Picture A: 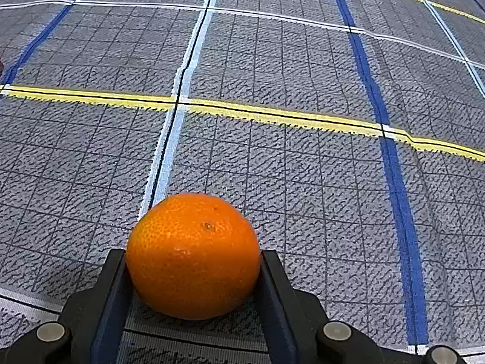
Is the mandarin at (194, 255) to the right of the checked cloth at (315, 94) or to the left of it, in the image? left
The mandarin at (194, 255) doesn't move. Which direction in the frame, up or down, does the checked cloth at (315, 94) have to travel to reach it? down
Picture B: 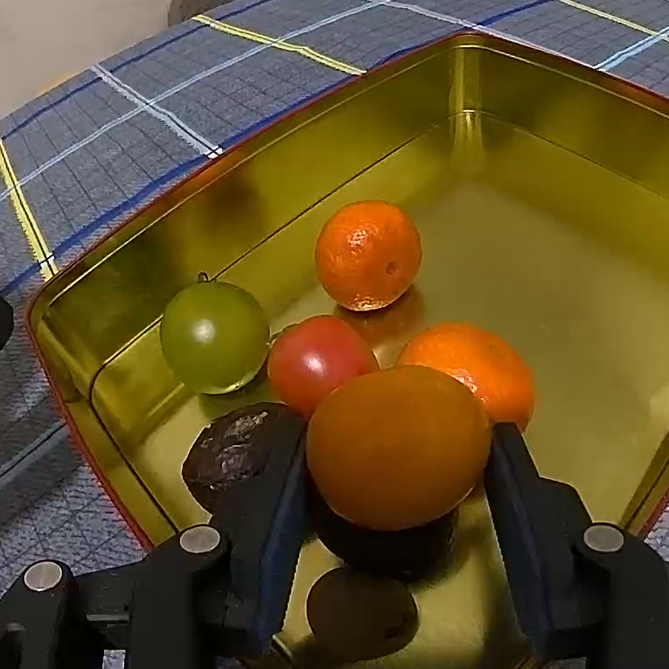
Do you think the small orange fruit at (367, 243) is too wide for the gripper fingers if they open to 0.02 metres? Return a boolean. True
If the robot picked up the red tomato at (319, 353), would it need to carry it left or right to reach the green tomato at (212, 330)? left
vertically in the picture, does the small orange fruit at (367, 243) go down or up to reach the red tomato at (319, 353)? down
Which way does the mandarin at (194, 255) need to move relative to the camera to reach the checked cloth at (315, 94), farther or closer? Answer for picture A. farther
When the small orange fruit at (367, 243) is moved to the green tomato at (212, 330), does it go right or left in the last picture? left
